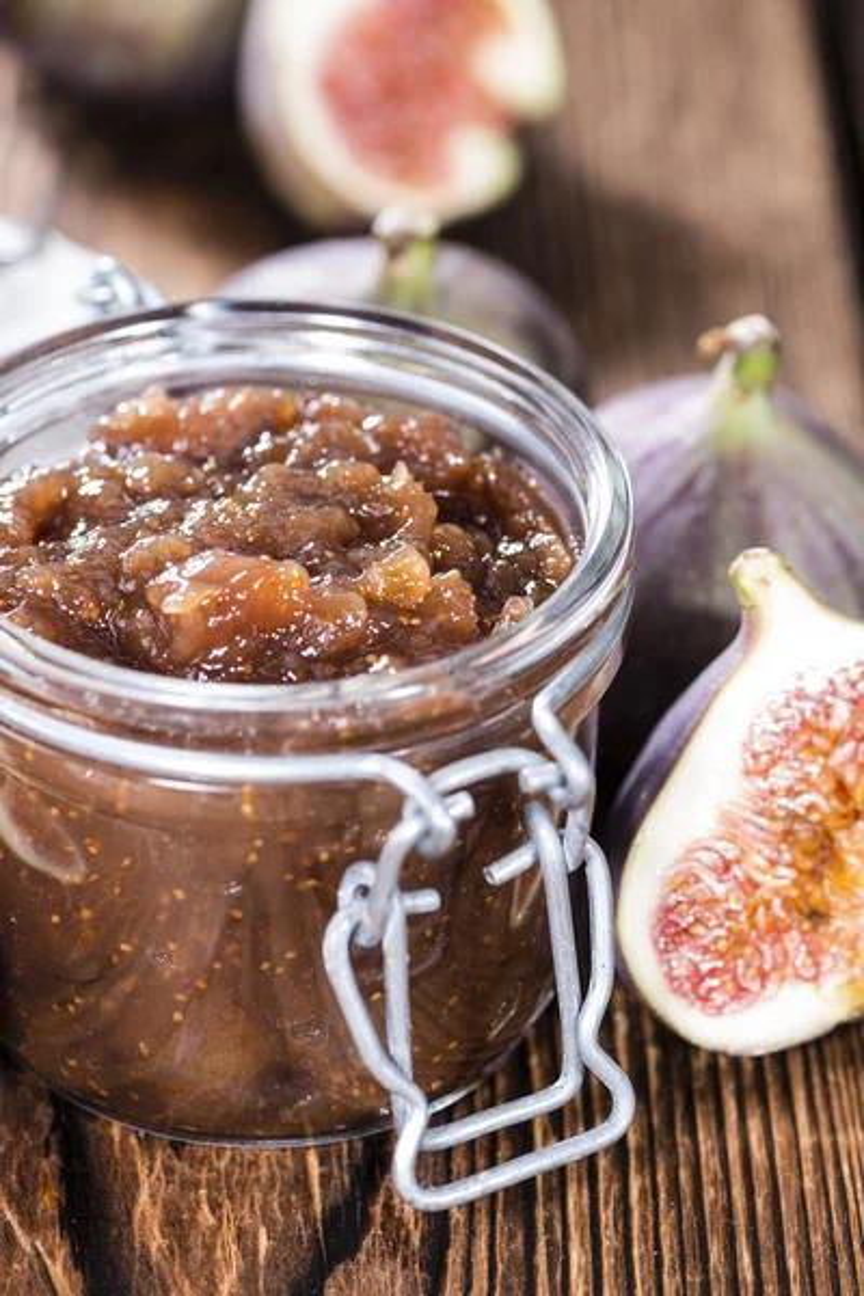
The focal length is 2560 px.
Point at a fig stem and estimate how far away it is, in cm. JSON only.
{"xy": [407, 260], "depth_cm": 33.5}
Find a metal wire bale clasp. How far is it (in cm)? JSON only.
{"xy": [575, 1014], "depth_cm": 24.8}
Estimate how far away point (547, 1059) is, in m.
0.281
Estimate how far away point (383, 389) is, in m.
0.295
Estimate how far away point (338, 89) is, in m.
0.393
